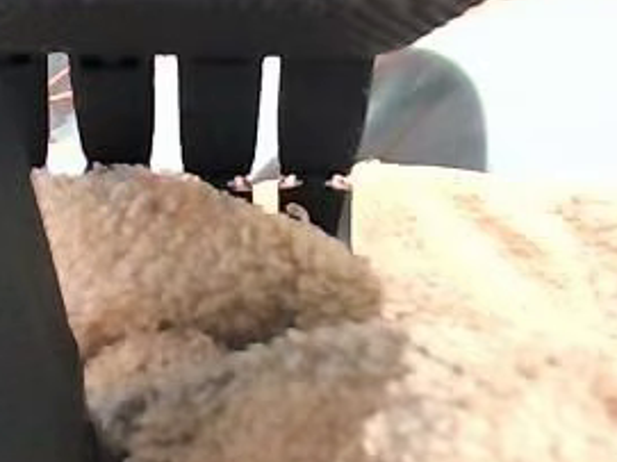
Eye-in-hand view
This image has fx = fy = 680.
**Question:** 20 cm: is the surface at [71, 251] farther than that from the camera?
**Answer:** no

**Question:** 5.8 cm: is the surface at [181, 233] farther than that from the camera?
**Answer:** yes

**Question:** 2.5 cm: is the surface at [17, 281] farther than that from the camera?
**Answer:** yes

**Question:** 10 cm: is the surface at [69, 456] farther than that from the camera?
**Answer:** no

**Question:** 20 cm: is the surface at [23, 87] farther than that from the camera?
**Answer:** no

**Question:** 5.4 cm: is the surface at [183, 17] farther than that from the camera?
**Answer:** yes

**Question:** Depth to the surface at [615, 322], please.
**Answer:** It's 11.4 cm away.

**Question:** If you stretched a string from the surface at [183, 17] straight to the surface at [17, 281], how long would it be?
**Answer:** My estimate is 3.6 cm.

